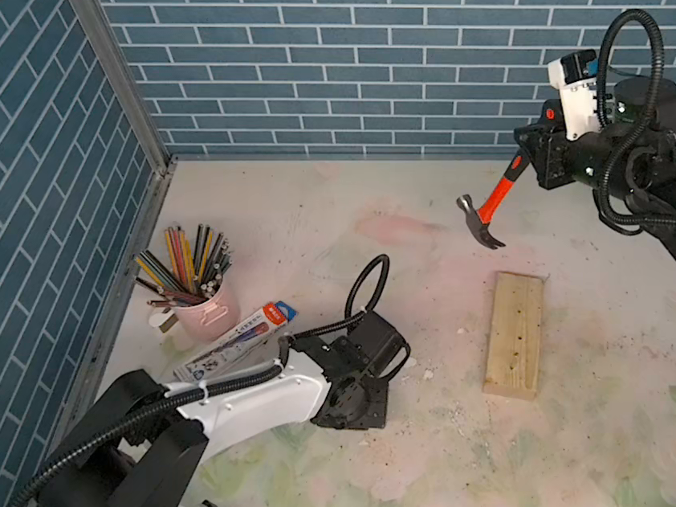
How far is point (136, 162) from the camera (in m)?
1.188
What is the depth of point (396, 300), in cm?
102.7
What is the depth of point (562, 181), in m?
0.671
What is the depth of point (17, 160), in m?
0.828
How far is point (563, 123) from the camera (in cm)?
64.5
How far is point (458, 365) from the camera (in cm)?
94.5
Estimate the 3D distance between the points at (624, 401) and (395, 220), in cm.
50.8
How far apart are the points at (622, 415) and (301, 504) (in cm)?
48.7
